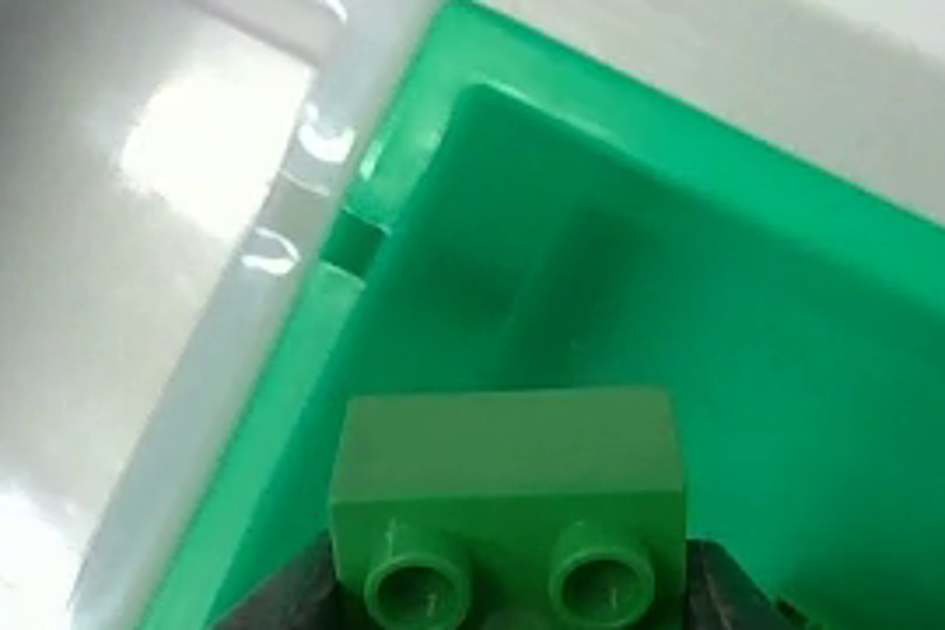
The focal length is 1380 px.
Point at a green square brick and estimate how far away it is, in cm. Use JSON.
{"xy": [509, 526], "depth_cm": 12.4}
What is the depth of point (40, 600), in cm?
27.0
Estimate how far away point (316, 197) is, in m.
0.181
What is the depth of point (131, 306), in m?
0.268
